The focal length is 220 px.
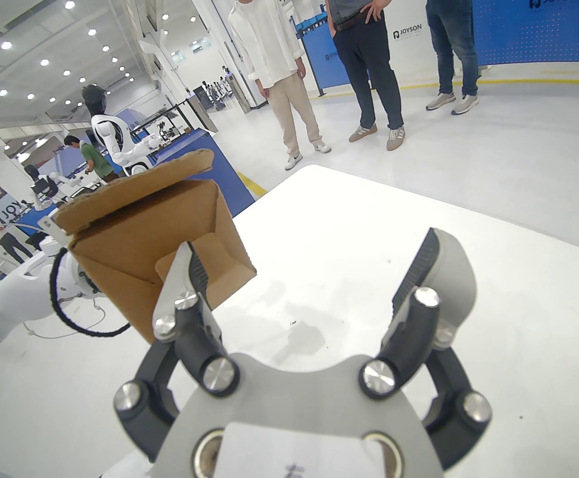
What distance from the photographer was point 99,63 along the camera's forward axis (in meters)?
4.774

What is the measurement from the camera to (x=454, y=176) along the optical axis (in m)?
1.405

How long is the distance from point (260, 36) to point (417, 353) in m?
2.423

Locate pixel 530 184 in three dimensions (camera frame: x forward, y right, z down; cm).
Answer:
(112.2, 130.2, -22.7)

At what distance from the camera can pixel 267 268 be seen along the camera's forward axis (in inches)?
20.27

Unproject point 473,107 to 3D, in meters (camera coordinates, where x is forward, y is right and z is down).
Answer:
(1.895, 1.633, -1.072)

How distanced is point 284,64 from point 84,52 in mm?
5905

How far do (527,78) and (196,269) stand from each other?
125.37 inches

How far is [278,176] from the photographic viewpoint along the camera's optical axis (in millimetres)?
2501

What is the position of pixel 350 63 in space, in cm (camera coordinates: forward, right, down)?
(179.8, 47.7, -137.4)

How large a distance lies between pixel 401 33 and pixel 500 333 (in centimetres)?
357.7

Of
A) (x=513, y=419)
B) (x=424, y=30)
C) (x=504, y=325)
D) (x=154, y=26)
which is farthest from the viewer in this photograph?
(x=154, y=26)

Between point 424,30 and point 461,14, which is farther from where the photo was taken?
point 424,30

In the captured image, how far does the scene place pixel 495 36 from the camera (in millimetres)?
1898

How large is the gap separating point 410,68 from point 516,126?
6.122 feet

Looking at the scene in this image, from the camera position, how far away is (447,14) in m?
1.556

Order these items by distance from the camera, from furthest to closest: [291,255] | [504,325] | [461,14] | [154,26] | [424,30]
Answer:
[154,26]
[424,30]
[461,14]
[291,255]
[504,325]

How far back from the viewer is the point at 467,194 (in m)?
1.262

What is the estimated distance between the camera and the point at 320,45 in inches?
150.34

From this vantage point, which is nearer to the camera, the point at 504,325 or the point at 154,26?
the point at 504,325

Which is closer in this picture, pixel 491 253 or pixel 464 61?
pixel 491 253

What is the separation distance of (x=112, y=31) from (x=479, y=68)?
7222 mm

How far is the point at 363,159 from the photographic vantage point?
80.23 inches
